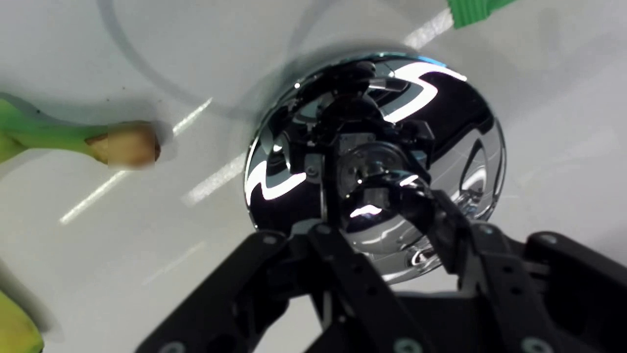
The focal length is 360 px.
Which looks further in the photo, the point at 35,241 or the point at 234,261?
the point at 35,241

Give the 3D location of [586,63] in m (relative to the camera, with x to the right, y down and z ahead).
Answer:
(0.130, -0.055, 0.174)

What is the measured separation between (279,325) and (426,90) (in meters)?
0.182

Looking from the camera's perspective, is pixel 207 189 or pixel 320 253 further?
pixel 207 189

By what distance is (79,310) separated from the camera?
237 mm

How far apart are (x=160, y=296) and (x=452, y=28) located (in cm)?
23.0

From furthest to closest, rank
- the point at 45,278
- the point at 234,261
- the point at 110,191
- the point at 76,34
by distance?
the point at 45,278, the point at 110,191, the point at 76,34, the point at 234,261

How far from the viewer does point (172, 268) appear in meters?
0.224

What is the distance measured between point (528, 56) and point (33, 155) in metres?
0.251

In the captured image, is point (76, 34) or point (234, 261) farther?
point (76, 34)

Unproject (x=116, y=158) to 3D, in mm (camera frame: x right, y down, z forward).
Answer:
(-93, -9, 167)

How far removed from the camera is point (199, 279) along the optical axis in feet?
0.751

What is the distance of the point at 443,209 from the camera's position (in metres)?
0.147

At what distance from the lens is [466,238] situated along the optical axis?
0.126m

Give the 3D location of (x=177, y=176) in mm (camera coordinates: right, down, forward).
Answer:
(-75, -1, 194)

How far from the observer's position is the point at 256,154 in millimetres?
179

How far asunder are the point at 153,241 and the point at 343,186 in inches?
5.02

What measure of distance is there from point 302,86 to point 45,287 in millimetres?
208

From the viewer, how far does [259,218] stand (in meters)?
0.195

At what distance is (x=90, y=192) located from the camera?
19.6 cm

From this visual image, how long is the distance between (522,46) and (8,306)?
0.317 m

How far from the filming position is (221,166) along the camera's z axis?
7.56 inches

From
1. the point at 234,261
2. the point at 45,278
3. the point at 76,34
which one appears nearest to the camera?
the point at 234,261
